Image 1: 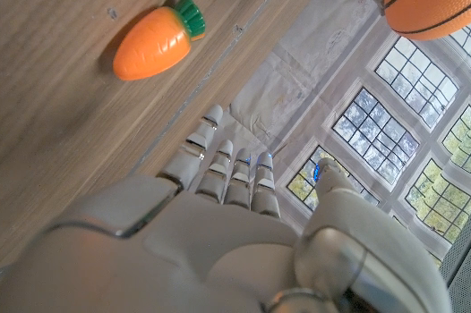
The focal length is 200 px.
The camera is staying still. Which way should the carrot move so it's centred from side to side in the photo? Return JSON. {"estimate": "right"}
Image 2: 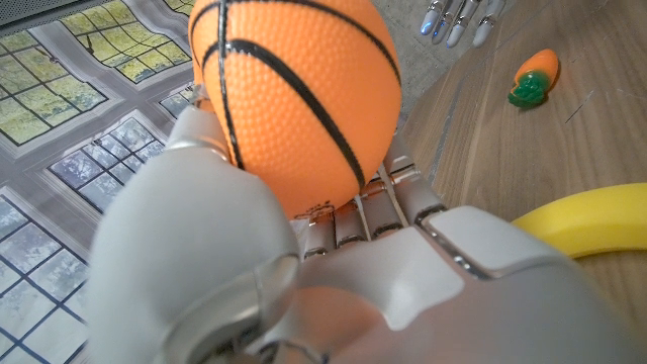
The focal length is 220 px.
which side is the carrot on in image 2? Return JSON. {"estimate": "right"}
